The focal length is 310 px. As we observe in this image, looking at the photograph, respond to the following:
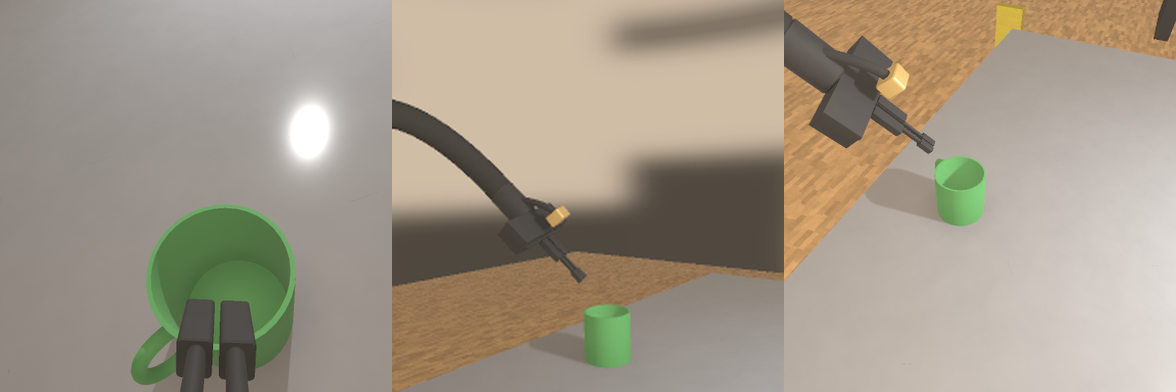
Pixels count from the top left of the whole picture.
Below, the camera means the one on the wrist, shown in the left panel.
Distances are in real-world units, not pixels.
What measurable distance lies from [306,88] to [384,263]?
244 millimetres

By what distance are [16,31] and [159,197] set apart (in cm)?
63.2

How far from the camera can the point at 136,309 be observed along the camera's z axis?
28.7cm

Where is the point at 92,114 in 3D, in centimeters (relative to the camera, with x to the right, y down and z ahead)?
(-15.3, -12.0, 47.5)

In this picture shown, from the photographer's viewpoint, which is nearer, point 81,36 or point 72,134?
point 72,134

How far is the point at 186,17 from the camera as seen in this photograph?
0.587 metres

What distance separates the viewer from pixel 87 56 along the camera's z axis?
584mm

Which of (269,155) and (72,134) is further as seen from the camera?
(72,134)

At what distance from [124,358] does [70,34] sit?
0.635 meters

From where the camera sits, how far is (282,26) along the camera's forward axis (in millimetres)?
498

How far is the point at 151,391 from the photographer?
24.6 cm

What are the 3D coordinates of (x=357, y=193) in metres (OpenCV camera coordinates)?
(0.157, -0.003, 0.299)

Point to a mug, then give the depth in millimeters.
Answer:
(219, 272), 283 millimeters

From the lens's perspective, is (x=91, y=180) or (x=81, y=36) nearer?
(x=91, y=180)

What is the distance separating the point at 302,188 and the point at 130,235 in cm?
18.3

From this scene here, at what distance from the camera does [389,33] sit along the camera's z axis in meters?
0.426

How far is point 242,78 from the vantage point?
44.3 cm

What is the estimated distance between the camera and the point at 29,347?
290mm
